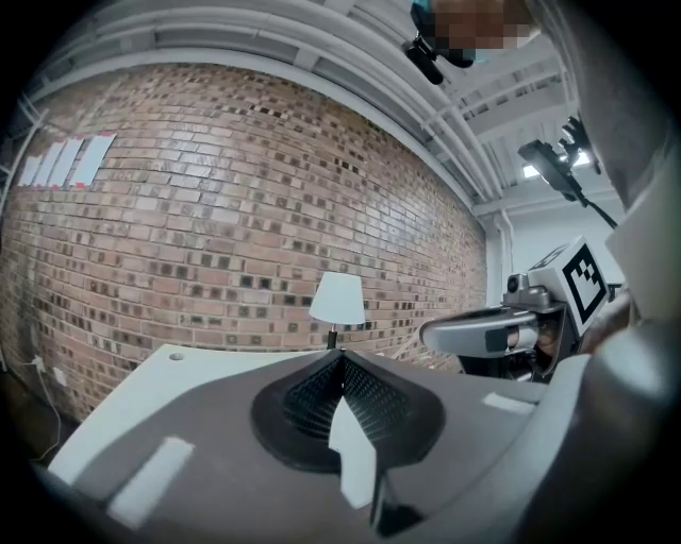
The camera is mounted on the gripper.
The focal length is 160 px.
Input: Which is at less depth: the spot at (397, 128) or the brick wall at (212, 213)?
Output: brick wall at (212, 213)
Input: Does the spot at (218, 209) or the spot at (483, 269) sit farther from the camera?
Output: spot at (483, 269)
Input: Tell me the distance from the camera to the spot at (421, 321). (Unit: mm) Just the number.
Output: 1143
Input: How far into the scene is the spot at (230, 207), counting from the camera in mm? Just the number.
Output: 557
Input: Estimate the distance from the camera to the spot at (204, 318). (Unit: mm) Just the number.
Output: 499
Input: Depth to the spot at (216, 295), please. (Unit: mm) Just the number.
Output: 528
